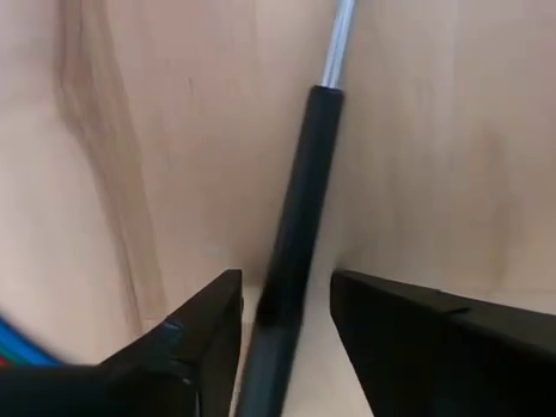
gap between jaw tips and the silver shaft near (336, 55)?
0.062 metres
